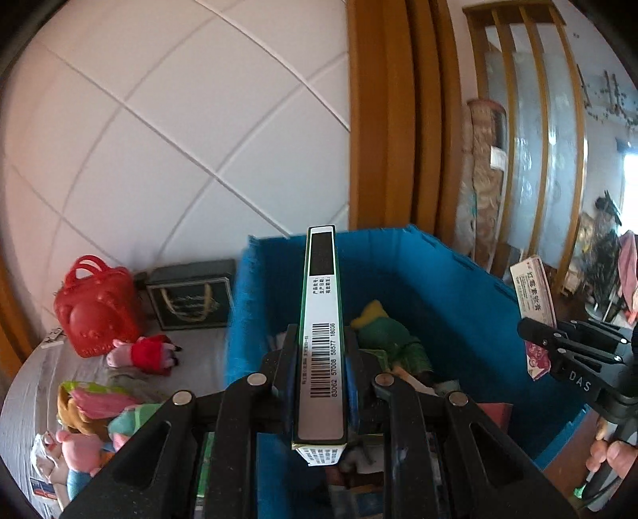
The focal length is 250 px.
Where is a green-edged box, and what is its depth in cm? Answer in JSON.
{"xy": [321, 319], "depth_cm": 11.3}
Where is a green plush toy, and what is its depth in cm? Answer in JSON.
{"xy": [382, 327], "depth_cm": 51.8}
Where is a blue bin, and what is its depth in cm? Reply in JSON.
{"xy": [438, 279], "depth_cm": 47.9}
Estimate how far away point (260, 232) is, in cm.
77.8
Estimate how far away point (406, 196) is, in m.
0.79
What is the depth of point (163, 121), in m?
0.52
